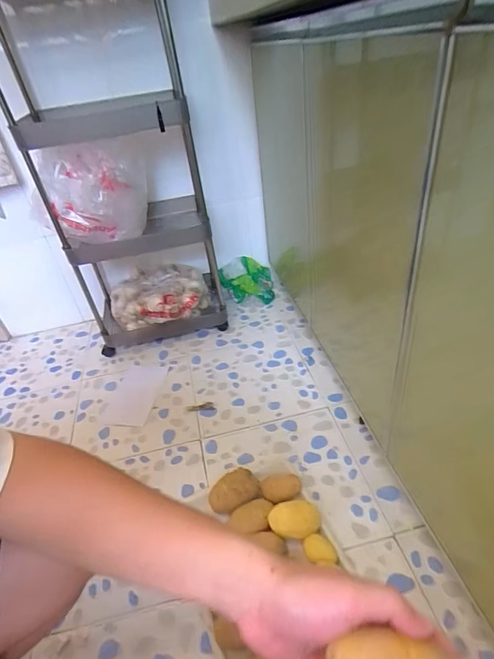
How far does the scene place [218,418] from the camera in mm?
922

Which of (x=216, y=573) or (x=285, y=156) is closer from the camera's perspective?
(x=216, y=573)

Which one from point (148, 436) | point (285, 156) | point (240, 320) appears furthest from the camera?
point (240, 320)

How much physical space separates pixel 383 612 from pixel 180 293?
3.094 feet

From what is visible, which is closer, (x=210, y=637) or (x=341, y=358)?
(x=210, y=637)

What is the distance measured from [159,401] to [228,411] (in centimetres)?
18.0

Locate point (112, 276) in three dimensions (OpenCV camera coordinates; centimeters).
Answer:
(-41.7, -16.5, 120.5)

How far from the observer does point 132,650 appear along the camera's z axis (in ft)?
1.889

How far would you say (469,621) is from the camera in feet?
1.853

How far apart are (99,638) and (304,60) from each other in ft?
3.346

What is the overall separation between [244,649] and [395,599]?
0.406 metres

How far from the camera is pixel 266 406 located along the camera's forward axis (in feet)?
3.056

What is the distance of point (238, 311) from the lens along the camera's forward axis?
4.216 ft

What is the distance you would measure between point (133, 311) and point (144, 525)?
85.0 centimetres

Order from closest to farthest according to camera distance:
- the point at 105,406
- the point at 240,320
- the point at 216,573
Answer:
1. the point at 216,573
2. the point at 105,406
3. the point at 240,320

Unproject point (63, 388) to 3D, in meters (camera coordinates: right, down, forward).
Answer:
(-0.501, 0.162, 1.060)

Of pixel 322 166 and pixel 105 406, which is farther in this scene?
pixel 322 166

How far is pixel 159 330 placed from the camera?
1.156 metres

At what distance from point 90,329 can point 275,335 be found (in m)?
0.619

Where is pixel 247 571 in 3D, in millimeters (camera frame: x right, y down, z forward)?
(0, 180, 288)

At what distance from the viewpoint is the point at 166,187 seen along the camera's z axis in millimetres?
1165

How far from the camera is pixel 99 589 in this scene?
0.648 m

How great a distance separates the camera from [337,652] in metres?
0.252
